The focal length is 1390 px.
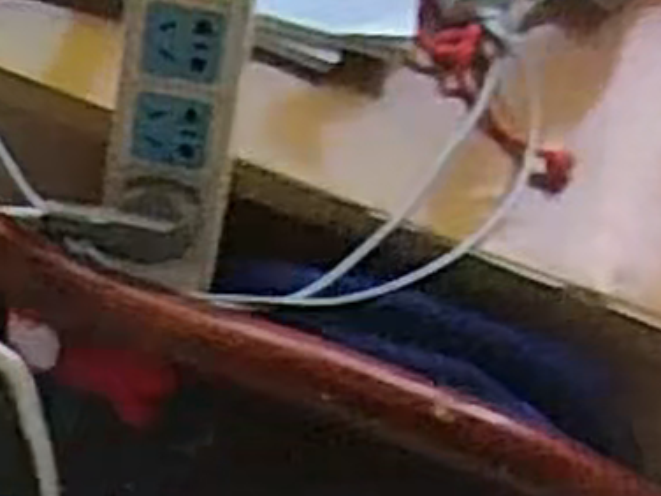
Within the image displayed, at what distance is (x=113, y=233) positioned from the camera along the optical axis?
1.925 feet

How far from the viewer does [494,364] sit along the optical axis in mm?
680

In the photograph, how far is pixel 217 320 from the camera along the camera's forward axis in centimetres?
58.3

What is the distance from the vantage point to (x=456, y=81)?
0.704 metres

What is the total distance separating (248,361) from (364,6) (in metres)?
0.193

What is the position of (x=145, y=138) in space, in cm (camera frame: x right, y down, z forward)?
(-7.9, -4.7, 59.2)

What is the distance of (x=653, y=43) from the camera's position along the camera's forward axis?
0.766 m

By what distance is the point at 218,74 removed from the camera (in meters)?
0.575

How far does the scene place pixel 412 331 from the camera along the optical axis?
2.220 feet

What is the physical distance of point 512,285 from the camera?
67.0cm

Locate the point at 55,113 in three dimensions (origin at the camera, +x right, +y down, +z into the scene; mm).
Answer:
(-134, -65, 666)

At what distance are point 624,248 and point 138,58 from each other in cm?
29.0

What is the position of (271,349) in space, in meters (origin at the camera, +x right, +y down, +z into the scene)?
(-0.025, 0.042, 0.585)

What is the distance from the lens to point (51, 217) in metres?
0.573
